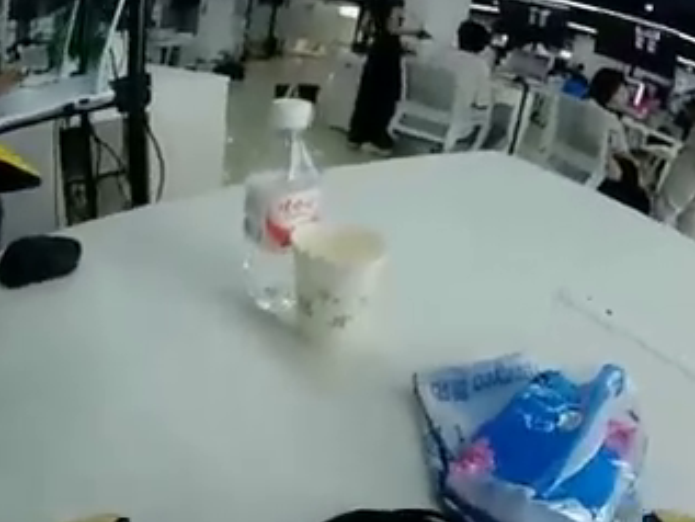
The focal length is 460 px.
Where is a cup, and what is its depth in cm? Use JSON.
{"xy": [338, 262], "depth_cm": 32.1}
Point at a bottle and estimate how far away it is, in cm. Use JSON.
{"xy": [279, 196], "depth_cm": 33.6}
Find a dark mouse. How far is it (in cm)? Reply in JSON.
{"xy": [36, 257], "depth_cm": 36.7}
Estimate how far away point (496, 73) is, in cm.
313.5
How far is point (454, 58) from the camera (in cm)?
262.1
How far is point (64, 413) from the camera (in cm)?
25.9
